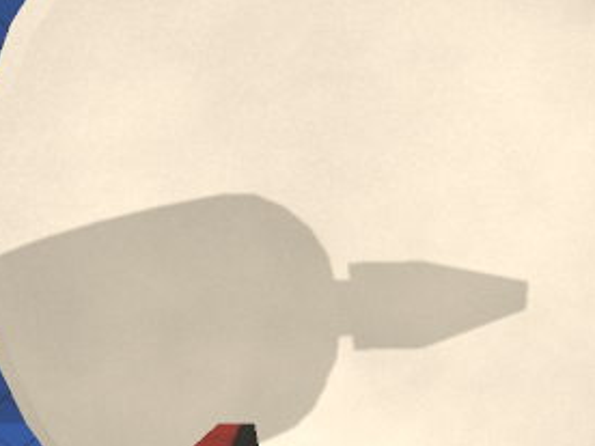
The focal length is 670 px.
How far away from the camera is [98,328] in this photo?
145 millimetres

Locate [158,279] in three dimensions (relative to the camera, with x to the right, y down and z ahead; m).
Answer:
(-0.028, 0.012, 0.149)

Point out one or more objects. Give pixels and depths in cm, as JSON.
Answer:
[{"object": "bowl", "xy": [496, 182], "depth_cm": 13.8}]

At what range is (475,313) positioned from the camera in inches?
5.98

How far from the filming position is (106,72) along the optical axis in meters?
0.121

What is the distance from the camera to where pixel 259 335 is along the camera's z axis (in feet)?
0.529

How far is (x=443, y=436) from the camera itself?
0.167 m

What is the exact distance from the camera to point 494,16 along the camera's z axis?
0.403 feet

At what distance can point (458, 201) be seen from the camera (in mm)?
141

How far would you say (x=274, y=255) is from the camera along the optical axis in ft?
0.507
